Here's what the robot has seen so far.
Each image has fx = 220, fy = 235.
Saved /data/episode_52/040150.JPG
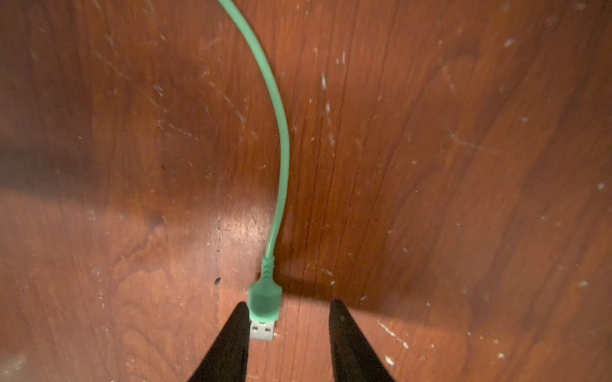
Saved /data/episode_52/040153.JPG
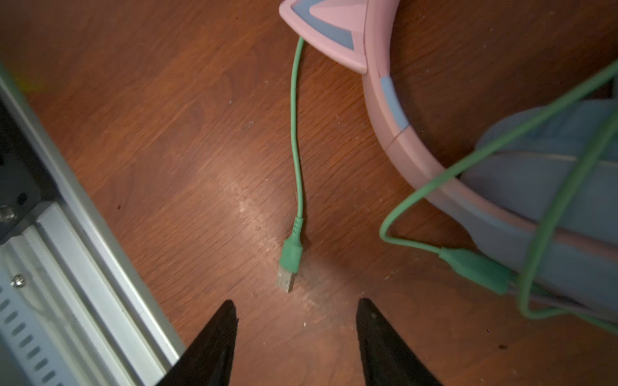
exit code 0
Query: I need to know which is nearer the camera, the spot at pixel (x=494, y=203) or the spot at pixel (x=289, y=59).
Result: The spot at pixel (x=494, y=203)
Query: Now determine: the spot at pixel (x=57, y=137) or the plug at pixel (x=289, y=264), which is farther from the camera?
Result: The spot at pixel (x=57, y=137)
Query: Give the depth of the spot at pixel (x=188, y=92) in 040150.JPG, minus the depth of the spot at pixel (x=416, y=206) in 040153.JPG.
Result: -4.7 cm
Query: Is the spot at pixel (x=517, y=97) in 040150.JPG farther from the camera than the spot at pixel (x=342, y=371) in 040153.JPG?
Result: No
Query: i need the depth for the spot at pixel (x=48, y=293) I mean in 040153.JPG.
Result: 17.2 cm
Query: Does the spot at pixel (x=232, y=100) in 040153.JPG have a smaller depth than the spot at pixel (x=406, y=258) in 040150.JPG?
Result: No
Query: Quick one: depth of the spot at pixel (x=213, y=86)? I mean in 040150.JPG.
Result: 8.1 cm
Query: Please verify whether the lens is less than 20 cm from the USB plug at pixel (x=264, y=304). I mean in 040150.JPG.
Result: Yes
